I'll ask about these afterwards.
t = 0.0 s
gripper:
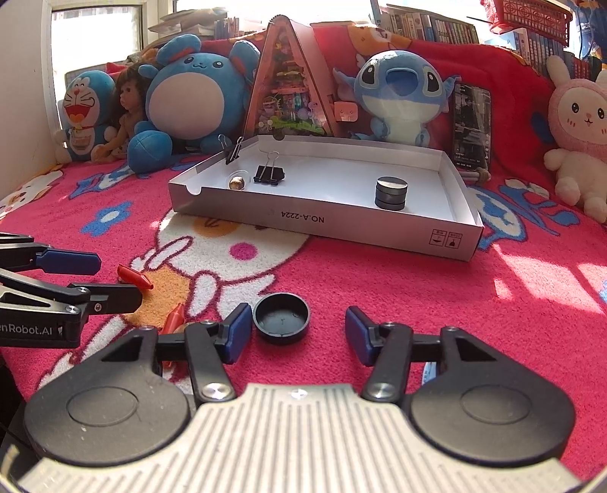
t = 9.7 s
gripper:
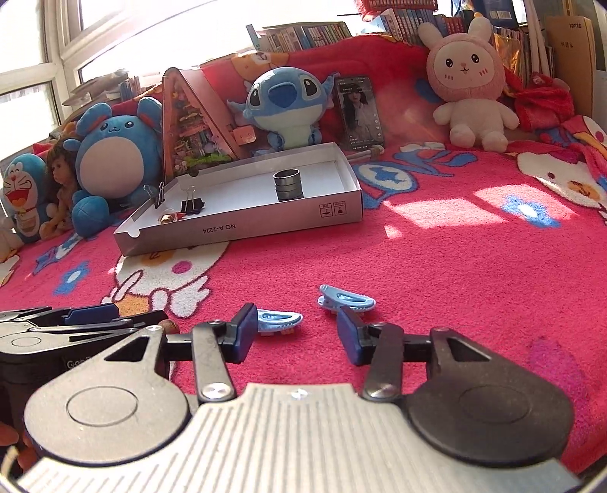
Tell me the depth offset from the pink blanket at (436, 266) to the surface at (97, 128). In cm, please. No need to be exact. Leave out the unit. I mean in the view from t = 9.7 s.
24

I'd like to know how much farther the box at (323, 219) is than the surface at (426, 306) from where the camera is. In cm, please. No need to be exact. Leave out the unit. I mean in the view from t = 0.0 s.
6

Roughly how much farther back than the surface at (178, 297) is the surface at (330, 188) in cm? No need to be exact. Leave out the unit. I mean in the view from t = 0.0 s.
14

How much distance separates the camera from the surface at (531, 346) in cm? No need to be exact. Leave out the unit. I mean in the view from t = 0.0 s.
13

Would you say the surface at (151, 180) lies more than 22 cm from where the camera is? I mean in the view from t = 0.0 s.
yep

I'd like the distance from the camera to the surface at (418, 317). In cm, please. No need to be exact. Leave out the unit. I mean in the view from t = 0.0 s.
17

